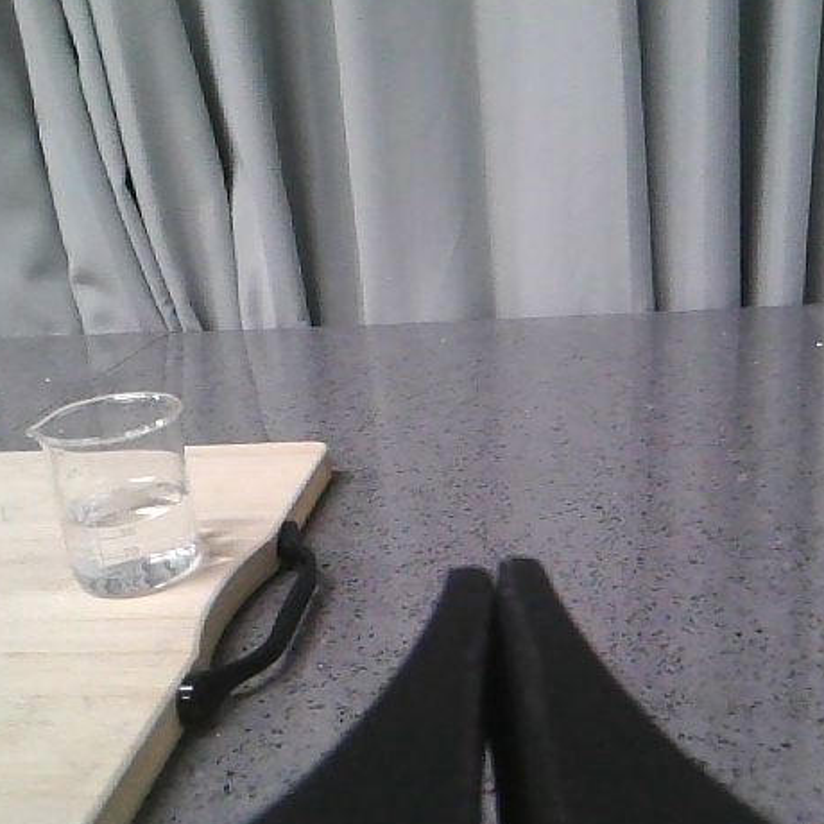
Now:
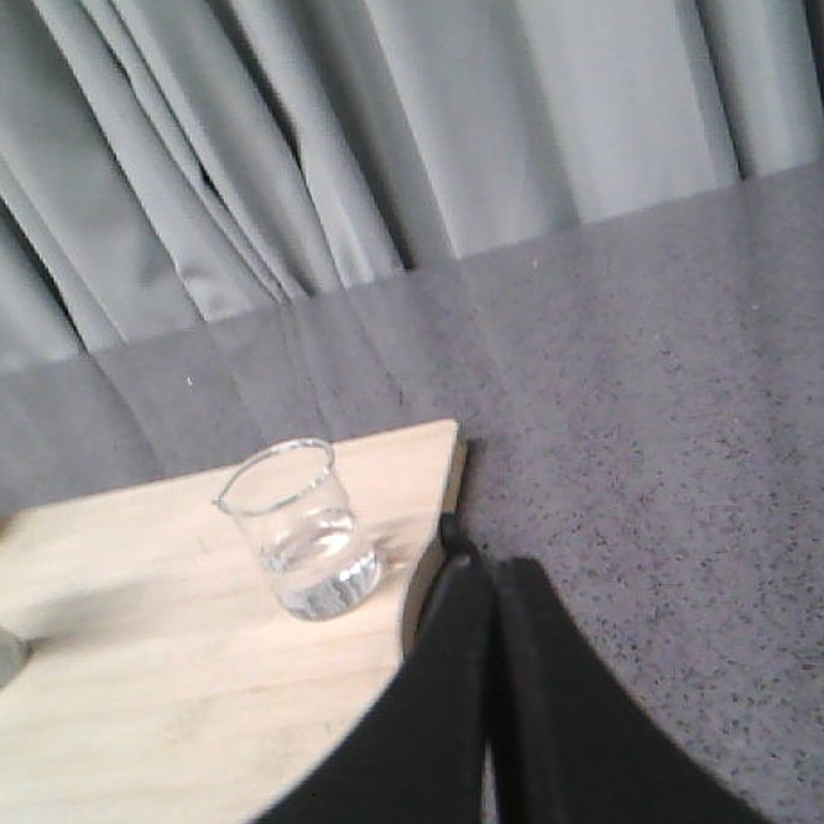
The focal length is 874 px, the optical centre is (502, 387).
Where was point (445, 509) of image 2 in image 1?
[290, 518]
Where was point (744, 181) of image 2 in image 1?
[657, 312]
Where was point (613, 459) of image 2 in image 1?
[483, 507]
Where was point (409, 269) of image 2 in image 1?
[314, 325]
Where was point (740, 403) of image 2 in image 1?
[622, 479]
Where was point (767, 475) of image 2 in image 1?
[637, 542]
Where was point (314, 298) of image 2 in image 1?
[207, 331]
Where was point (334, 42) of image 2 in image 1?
[293, 89]
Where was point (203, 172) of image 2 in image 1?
[127, 178]
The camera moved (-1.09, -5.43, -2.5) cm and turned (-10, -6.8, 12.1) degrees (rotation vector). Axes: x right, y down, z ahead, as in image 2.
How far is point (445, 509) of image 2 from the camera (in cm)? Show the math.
In image 1: (290, 518)
Lens distortion: small
With the camera's turn undone = (290, 518) rotated by (10, 6.8, -12.1) degrees = (414, 394)
Parallax in y = 394 − 509 = -115 px
Pixels from centre = 394 − 387 = 7 px
Depth = (focal length × move down − pixels from centre × move ahead) ÷ parallax = (874 × (-5.43) − 7 × (-2.5)) ÷ (-115) = (-4745.82 − (-17.5)) ÷ (-115) = -4728.32 ÷ (-115) = 41.1 cm
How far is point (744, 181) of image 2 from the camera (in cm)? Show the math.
In image 1: (657, 312)
Lens distortion: small
With the camera's turn undone = (657, 312) rotated by (10, 6.8, -12.1) degrees = (736, 106)
Parallax in y = 106 − 181 = -75 px
Pixels from centre = 106 − 387 = -281 px
Depth = (focal length × move down − pixels from centre × move ahead) ÷ parallax = (874 × (-5.43) − (-281) × (-2.5)) ÷ (-75) = (-4745.82 − 702.5) ÷ (-75) = -5448.32 ÷ (-75) = 72.6 cm
